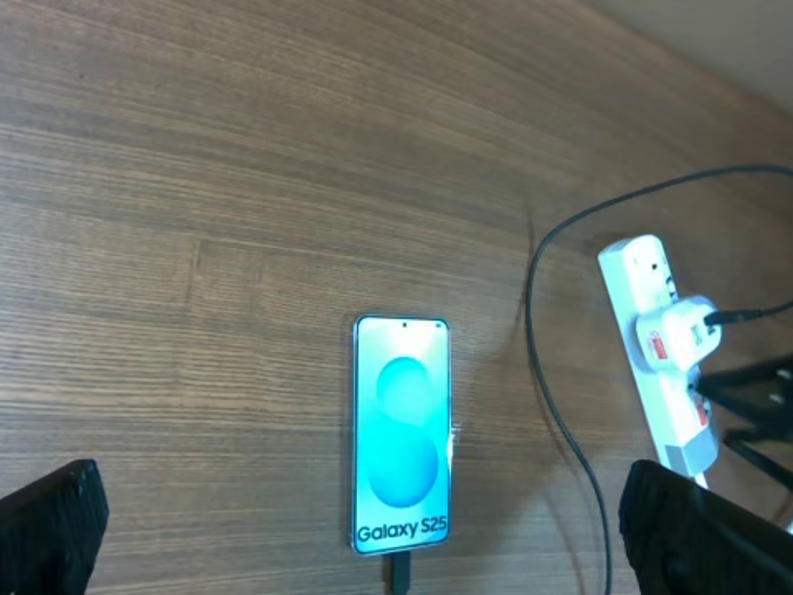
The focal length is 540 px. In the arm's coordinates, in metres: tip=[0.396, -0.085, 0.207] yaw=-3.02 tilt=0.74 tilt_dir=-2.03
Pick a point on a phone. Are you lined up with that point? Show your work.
Phone: pixel (403, 399)
Spot straight below the gripper: (185, 410)
Offset right in the image ≈ 0.134 m
Offset up in the image ≈ 0.006 m
Image right, in the arm's axes = (cos(yaw), sin(yaw)) = (cos(-3.02), sin(-3.02)) = (-0.993, -0.121)
Image up, in the arm's axes = (-sin(yaw), cos(yaw)) = (0.121, -0.993)
Move = offset right × image right + offset up × image up = 0.134 × (-0.993, -0.121) + 0.006 × (0.121, -0.993) = (-0.132, -0.022) m
Target = tip + move = (0.396, -0.085) + (-0.132, -0.022) = (0.264, -0.107) m
Length of the move = √((-0.132)² + (-0.022)²) = 0.134 m
Lined up (within 0.02 m)? 0.134 ≥ 0.02, so no
